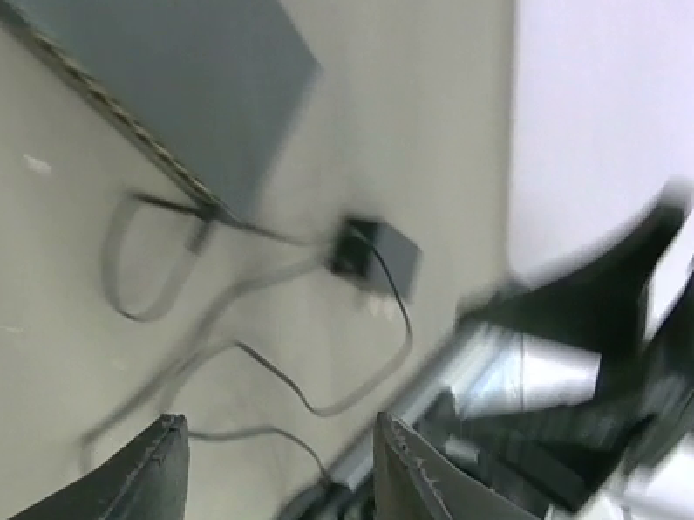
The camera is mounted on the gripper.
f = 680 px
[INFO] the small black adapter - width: 48 mm
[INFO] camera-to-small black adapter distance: 468 mm
